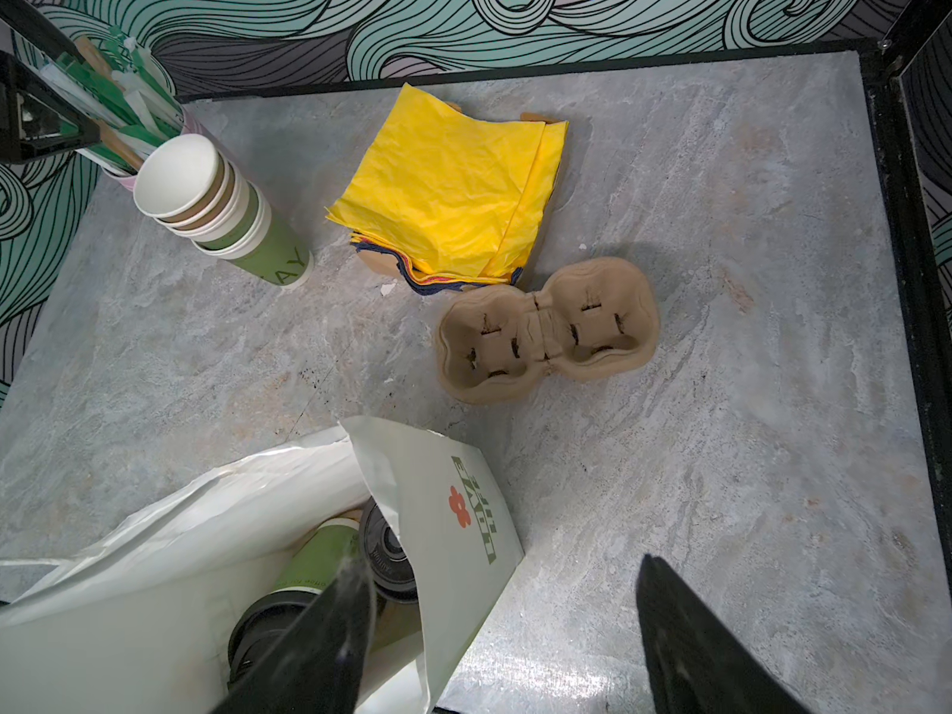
(1) Would a depth camera at this viewpoint give the brown pulp cup carrier located at 583,328 a greater depth reading than the black lid located at 392,573?
Solution: Yes.
(2) If you listed the objects in the order a Hebrew reader scans a line, which comes first, the brown pulp cup carrier located at 583,328 or the black lid located at 392,573?
Solution: The brown pulp cup carrier.
(3) If the photo were cut along a vertical line running between the brown pulp cup carrier located at 583,328 and the black lid located at 392,573, which piece would hold the brown pulp cup carrier located at 583,328, the left or right one?
Solution: Right.
(4) If rows were numbered upward starting from the bottom edge, which of the black lid located at 392,573 or the brown pulp cup carrier located at 583,328 would be in a higher-numbered row?
Solution: The brown pulp cup carrier.
(5) Counting pixel columns from the left edge, does the white paper bag located at 111,641 come before the middle column?
Solution: Yes.
